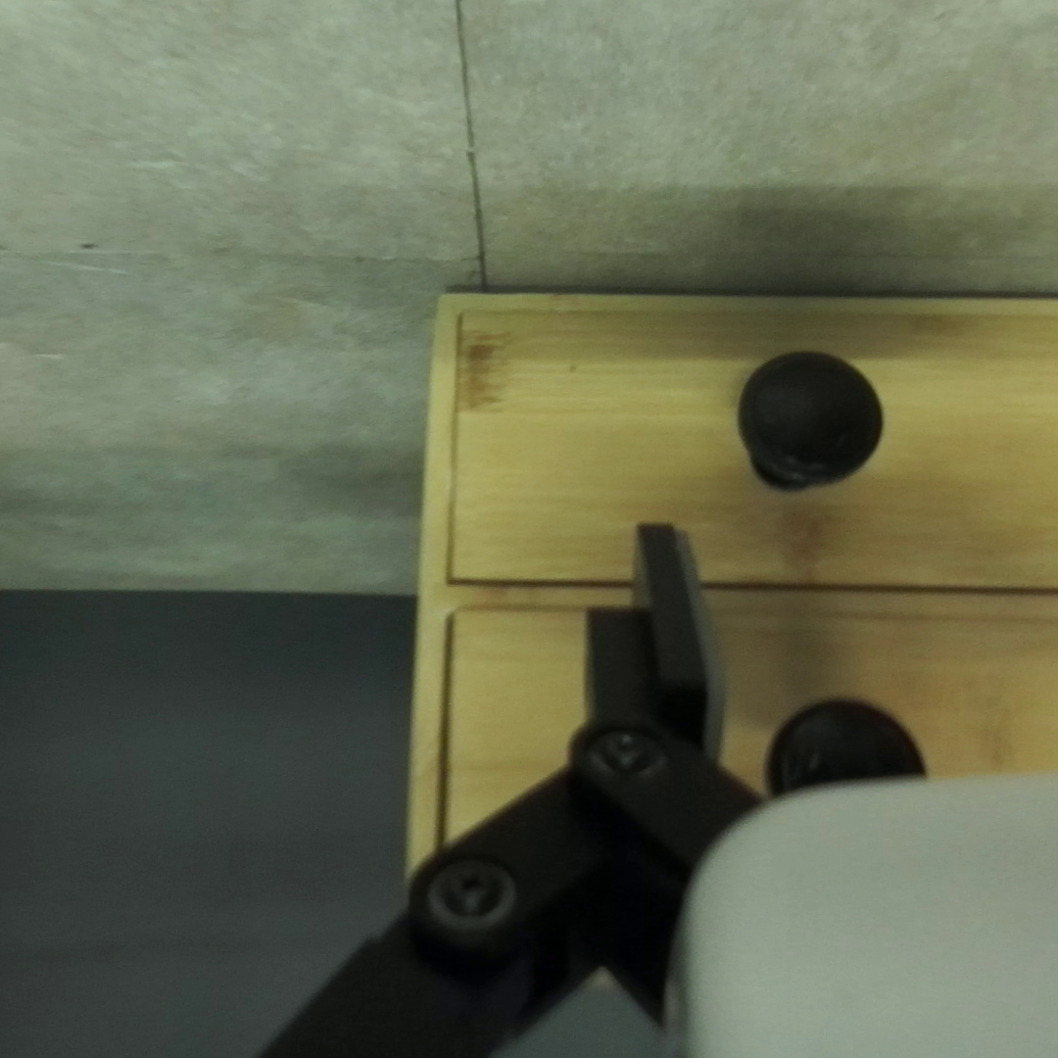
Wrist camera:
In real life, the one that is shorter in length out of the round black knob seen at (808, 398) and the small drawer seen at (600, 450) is the round black knob.
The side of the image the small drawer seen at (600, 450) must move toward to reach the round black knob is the right.
